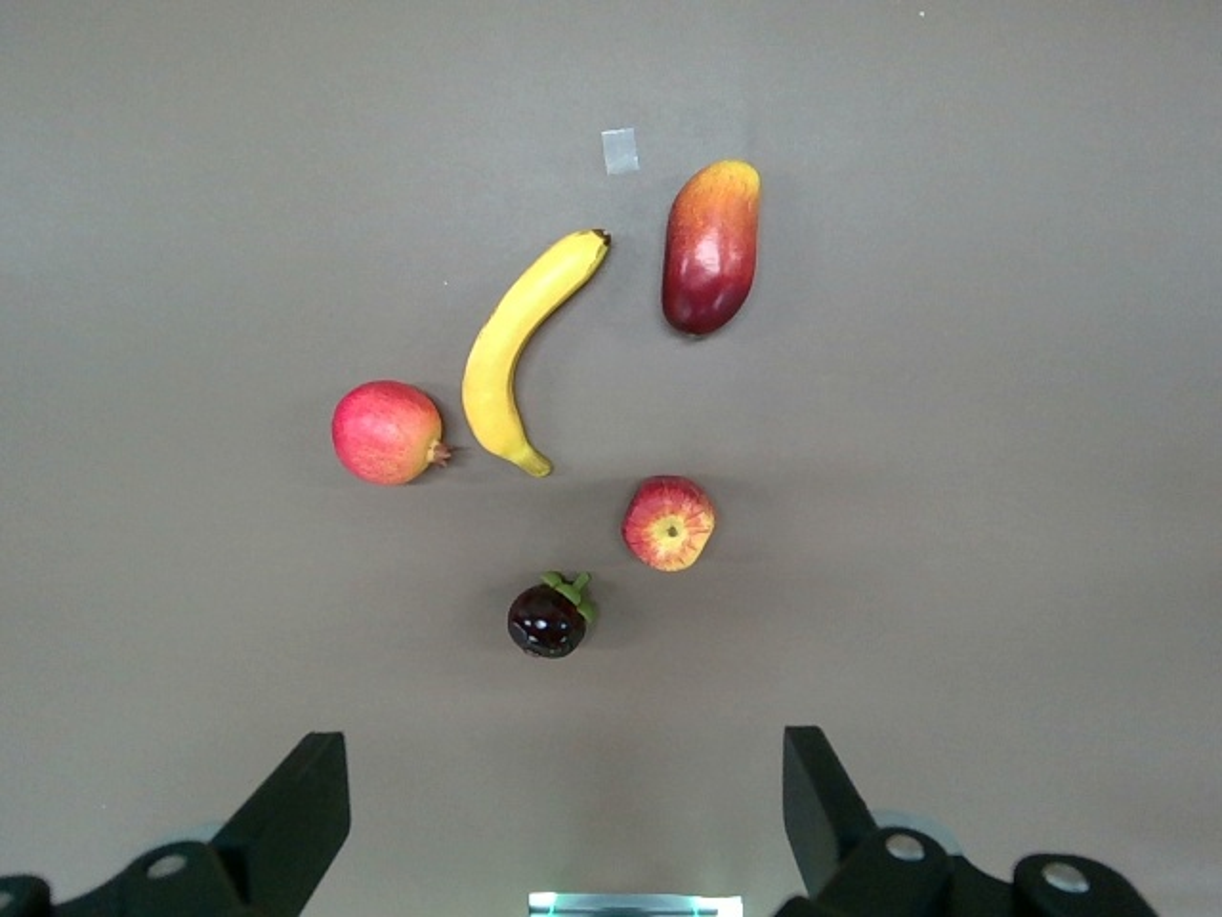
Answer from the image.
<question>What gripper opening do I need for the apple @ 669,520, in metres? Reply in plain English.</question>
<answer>The real width of the apple @ 669,520 is roughly 0.063 metres.</answer>
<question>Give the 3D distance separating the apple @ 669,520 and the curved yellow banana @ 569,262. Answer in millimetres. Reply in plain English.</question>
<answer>The 3D distance between the apple @ 669,520 and the curved yellow banana @ 569,262 comes to 198 millimetres.</answer>
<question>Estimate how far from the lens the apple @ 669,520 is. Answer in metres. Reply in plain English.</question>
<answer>Looking through the camera, the apple @ 669,520 is about 0.538 metres away.</answer>
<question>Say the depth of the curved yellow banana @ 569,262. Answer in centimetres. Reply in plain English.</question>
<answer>The distance between the lens and the curved yellow banana @ 569,262 is 52.6 centimetres.</answer>
